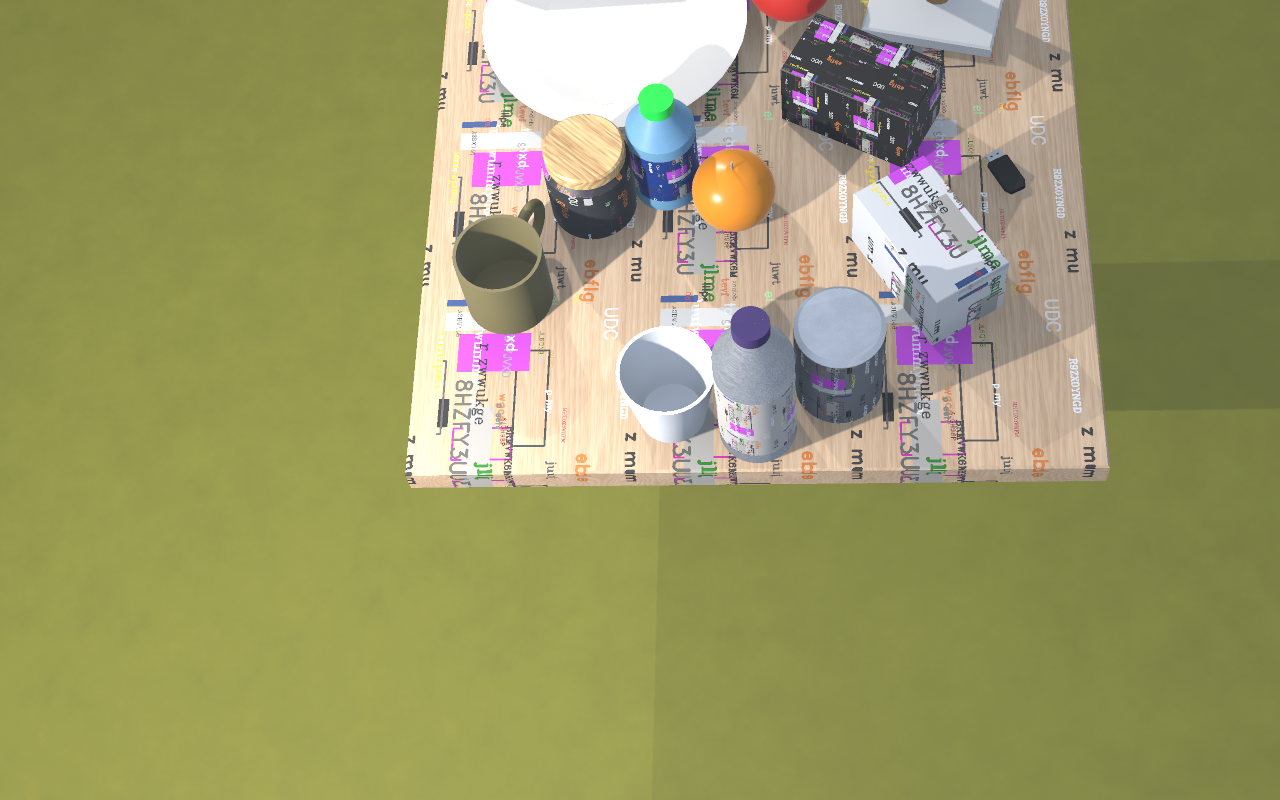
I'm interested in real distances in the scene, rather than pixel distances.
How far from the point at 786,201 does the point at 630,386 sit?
0.247 m

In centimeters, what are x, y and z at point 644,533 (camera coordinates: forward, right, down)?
(232.6, 0.6, 16.7)

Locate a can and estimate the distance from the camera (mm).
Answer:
[839, 354], 1465 mm

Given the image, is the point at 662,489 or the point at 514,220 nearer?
the point at 514,220

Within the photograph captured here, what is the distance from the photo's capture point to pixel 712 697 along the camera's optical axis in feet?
7.297

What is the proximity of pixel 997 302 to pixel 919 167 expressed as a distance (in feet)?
0.435

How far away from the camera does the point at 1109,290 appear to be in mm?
2419

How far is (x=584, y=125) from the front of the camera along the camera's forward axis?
1602mm

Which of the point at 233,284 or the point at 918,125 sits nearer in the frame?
the point at 918,125

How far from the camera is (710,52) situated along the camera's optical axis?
172.5cm

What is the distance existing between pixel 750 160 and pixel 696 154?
0.052 m

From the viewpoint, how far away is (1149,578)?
88.25 inches

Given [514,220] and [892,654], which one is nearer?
[514,220]

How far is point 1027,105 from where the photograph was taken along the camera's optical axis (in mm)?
1683

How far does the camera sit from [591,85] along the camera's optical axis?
173.1 centimetres

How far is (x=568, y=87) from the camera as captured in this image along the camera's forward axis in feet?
5.673

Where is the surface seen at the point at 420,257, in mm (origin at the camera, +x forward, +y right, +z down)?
(2534, -299, -194)

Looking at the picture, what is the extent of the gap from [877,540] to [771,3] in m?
0.817

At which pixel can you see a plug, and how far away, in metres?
[1005,172], 1.645 metres
